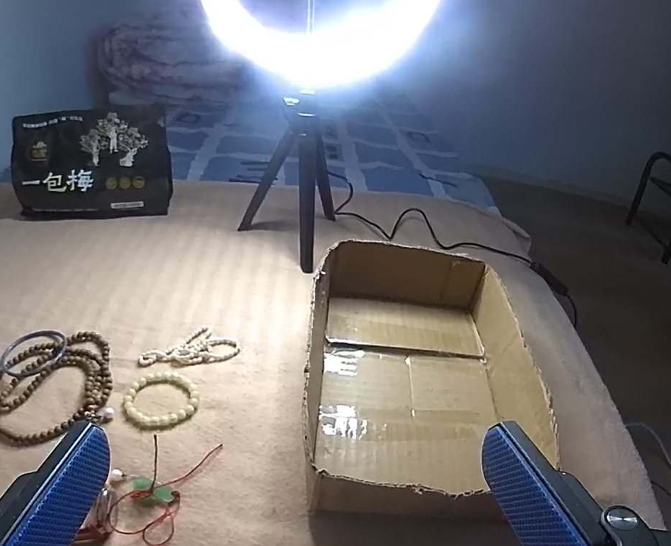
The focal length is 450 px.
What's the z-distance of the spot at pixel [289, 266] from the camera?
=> 519 mm.
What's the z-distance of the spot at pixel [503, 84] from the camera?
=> 1668 mm.
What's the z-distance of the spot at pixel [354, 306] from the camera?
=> 452 mm.
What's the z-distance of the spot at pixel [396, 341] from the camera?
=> 414 mm.
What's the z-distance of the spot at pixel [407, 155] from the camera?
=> 960 mm.
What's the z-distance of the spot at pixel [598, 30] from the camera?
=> 1476 mm.
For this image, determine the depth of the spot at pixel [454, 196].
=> 790 mm.
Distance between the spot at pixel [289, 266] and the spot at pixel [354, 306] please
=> 107 mm.
